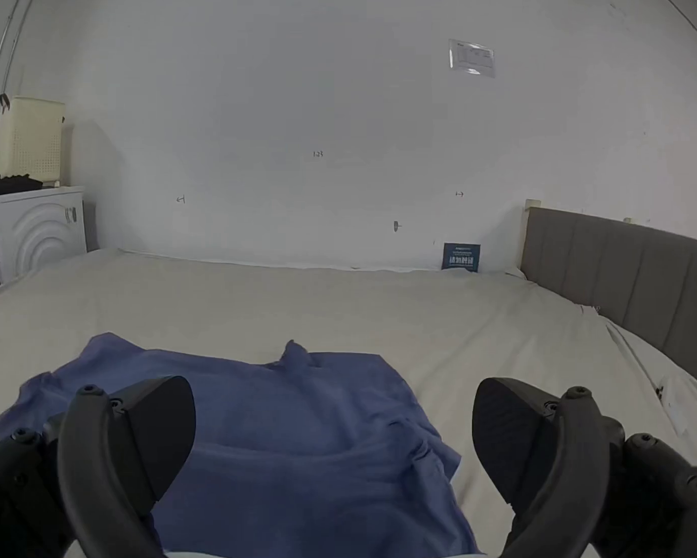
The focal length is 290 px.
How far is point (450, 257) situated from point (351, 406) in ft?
3.215

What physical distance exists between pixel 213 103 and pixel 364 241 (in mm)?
929

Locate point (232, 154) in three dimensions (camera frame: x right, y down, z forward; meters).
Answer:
(-0.504, -0.535, 1.098)

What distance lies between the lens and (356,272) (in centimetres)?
111.4

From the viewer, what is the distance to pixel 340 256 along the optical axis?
1.230m

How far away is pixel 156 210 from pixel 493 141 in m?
1.627

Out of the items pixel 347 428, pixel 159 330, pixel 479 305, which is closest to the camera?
pixel 347 428

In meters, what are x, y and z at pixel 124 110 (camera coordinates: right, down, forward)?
(-1.171, -0.848, 1.007)

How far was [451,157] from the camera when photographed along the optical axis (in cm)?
110.6

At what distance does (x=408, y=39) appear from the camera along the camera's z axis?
941mm

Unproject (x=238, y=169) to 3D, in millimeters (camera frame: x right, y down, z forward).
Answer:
(-474, -468, 1119)

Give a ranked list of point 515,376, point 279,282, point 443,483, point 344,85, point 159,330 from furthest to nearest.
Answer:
point 344,85, point 279,282, point 159,330, point 515,376, point 443,483

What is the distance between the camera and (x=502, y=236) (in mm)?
1203

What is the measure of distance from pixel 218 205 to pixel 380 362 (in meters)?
1.023

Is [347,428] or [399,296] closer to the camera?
[347,428]

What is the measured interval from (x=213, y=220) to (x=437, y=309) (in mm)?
1011

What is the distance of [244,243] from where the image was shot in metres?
1.214

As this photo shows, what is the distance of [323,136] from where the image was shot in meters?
1.083

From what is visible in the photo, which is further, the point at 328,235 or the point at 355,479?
the point at 328,235

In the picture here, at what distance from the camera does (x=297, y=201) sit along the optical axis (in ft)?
3.810

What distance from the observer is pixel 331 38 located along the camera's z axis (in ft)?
3.086

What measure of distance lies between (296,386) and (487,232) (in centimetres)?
110.7

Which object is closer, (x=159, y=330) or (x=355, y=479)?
(x=355, y=479)
